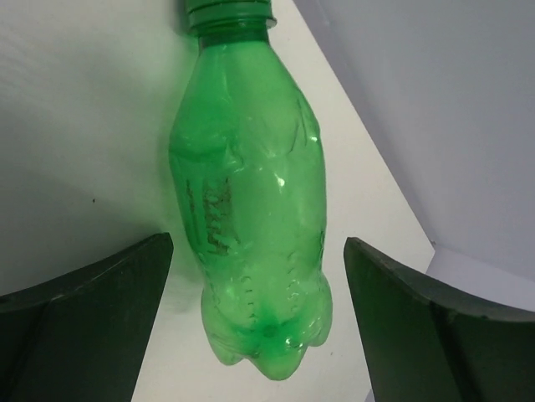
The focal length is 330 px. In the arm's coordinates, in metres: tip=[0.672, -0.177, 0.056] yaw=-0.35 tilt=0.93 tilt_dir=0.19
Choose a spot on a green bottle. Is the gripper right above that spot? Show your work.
Green bottle: pixel (246, 152)
Spot straight below the gripper: (254, 242)
Error right in the image ≈ -0.017 m
Error up in the image ≈ 0.048 m
Image right, in the arm's axes = (cos(yaw), sin(yaw)) = (cos(-0.35), sin(-0.35)) = (0.939, -0.343)
Image up, in the arm's axes = (-sin(yaw), cos(yaw)) = (0.343, 0.939)
Move = error right × image right + error up × image up = -0.017 × (0.939, -0.343) + 0.048 × (0.343, 0.939) = (0.001, 0.051) m
New position = tip + move = (0.672, -0.177) + (0.001, 0.051) = (0.673, -0.126) m
Distance to move = √(0.001² + 0.051²) = 0.051 m
Lined up (within 0.02 m)? 0.051 ≥ 0.02, so no
